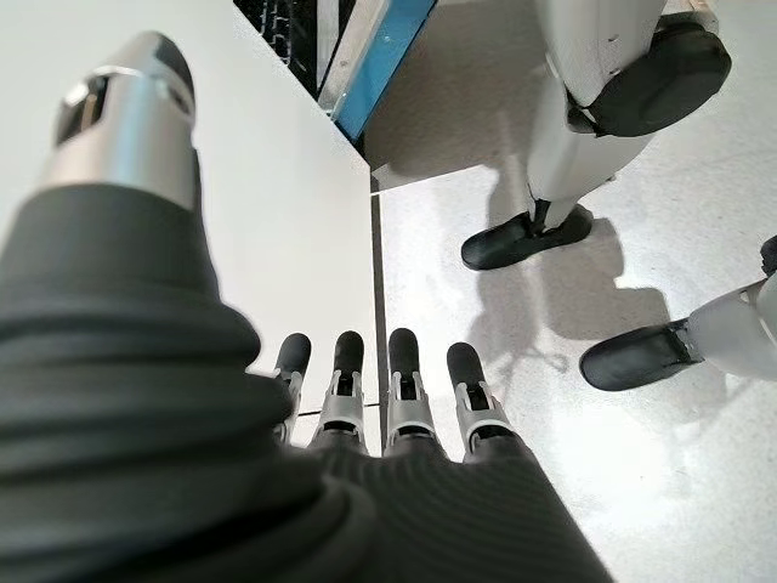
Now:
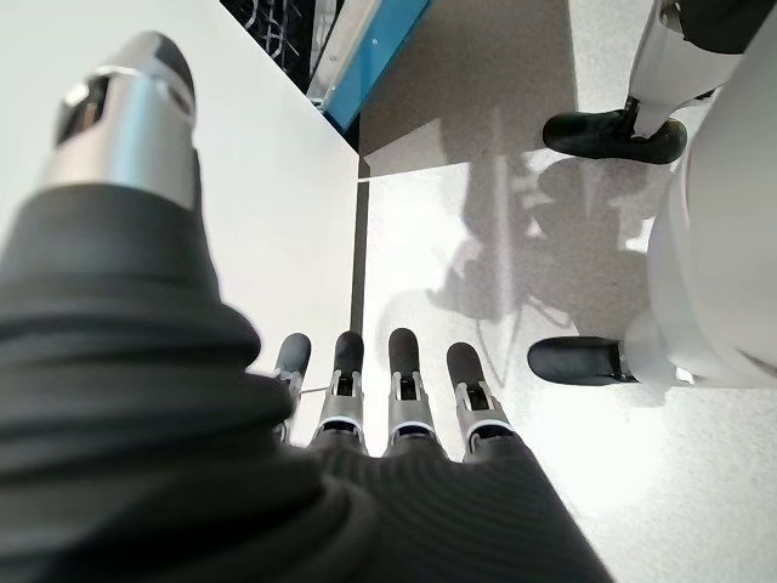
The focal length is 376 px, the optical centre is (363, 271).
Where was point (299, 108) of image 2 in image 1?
[309, 116]
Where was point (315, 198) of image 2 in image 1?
[330, 205]
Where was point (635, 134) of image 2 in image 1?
hidden
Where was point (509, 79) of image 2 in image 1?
[511, 83]
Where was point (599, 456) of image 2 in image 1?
[669, 458]
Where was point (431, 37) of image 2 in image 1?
[428, 54]
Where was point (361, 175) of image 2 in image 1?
[372, 188]
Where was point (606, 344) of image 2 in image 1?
[658, 333]
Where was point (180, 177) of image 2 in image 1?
on the gripper
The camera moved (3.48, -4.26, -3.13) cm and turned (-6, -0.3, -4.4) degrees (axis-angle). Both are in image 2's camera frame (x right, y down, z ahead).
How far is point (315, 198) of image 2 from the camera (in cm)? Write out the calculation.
In image 1: (330, 205)
Lens distortion: small
Without the rotation = (330, 205) rotated by (6, 0.3, 4.4) degrees = (338, 161)
Parallax in y = 161 - 198 = -37 px
Pixels from centre = 161 - 271 = -110 px
Depth = (focal length * move down - pixels from centre * move ahead) / parallax = (376 * (-4.26) - (-110) * (-3.13)) / (-37) = (-1601.76 - 344.3) / (-37) = -1946.06 / (-37) = 52.6 cm
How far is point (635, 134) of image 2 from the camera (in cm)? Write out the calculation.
In image 1: hidden, so can't triangulate
Estimated depth ~ 51.4 cm
